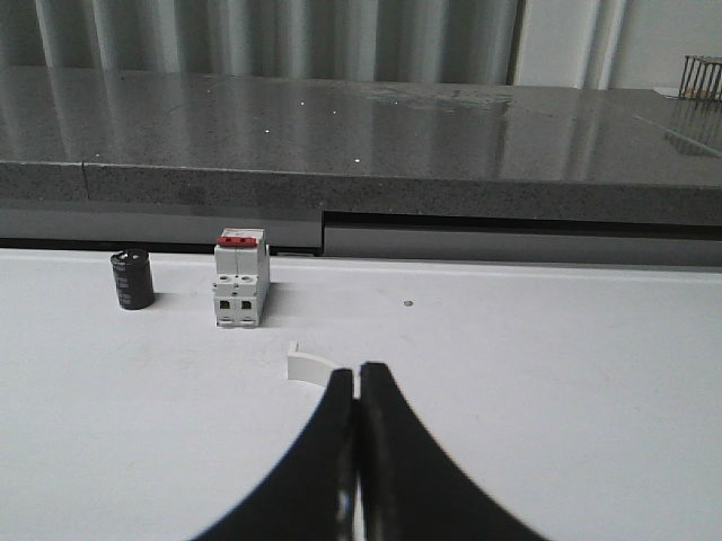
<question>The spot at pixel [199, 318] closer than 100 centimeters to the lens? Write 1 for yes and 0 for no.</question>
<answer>1</answer>
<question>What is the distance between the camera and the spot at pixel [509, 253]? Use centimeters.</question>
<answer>59.2</answer>
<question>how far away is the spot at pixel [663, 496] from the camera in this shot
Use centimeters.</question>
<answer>32.6</answer>
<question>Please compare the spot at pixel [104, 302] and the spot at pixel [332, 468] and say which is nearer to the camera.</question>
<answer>spot at pixel [332, 468]</answer>
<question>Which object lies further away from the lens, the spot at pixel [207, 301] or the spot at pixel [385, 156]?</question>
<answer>spot at pixel [385, 156]</answer>
